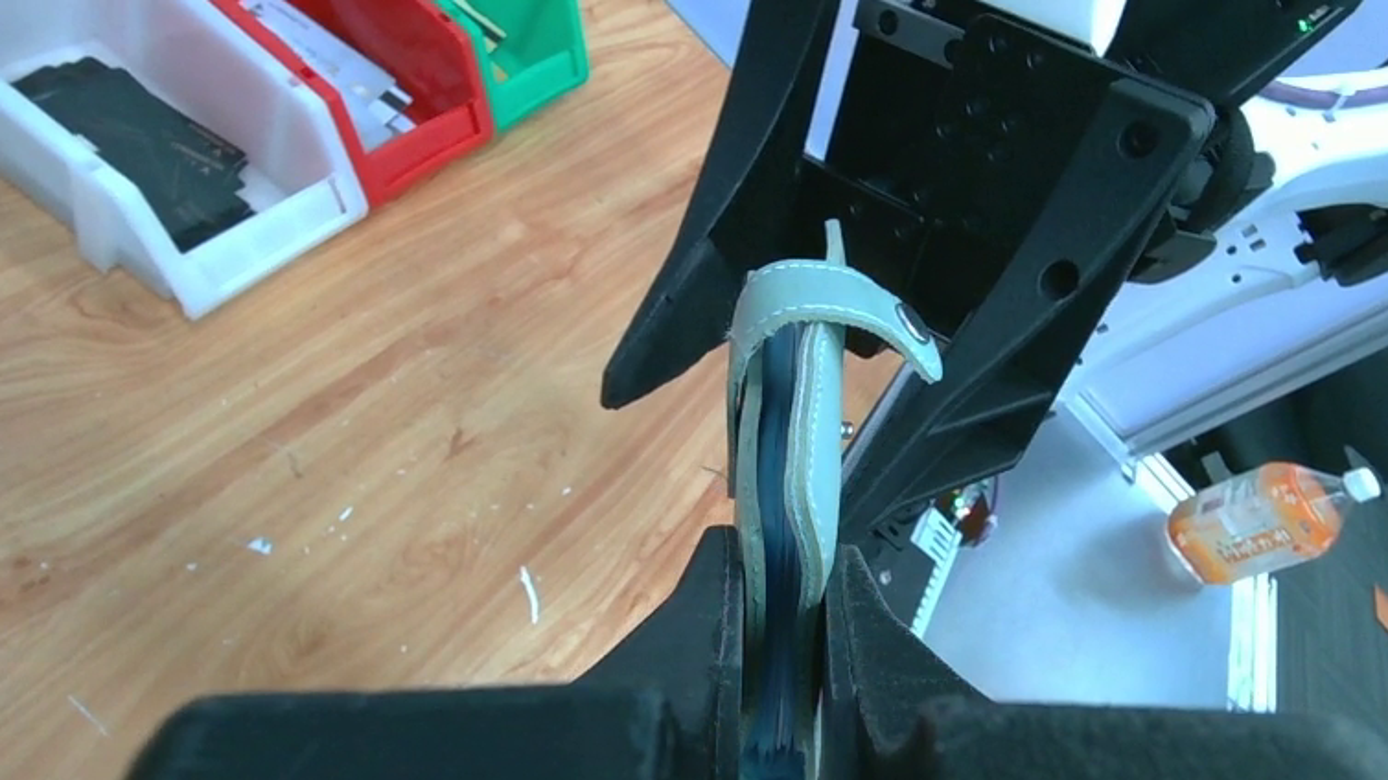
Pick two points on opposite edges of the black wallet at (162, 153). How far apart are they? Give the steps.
Actual span ~ 11.9 cm
Edge pixels: (70, 62), (235, 225)
Apparent span = sqrt((235 - 70)**2 + (225 - 62)**2) = 232 px
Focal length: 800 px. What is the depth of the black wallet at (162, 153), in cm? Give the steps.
Depth = focal length * actual span / apparent span = 800 * 11.9 / 232 = 41.0 cm
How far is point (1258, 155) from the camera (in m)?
0.33
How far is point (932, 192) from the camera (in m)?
0.21
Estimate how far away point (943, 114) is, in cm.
20.0
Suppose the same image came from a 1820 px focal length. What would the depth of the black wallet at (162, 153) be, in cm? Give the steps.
Depth = focal length * actual span / apparent span = 1820 * 11.9 / 232 = 93.4 cm
